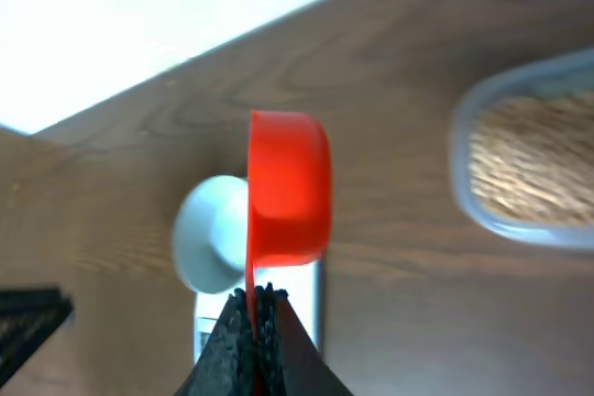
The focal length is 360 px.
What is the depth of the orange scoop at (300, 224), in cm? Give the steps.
Actual span ≈ 2.3 cm
Endpoints: (248, 223), (330, 225)
Span in the image = √((330 - 248)² + (225 - 223)²) = 82 px
Distance = focal length · actual span / span in the image = 360 · 2.3 / 82 = 10.1 cm
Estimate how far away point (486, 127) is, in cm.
25.4
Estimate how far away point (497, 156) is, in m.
0.247
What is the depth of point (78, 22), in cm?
53.4
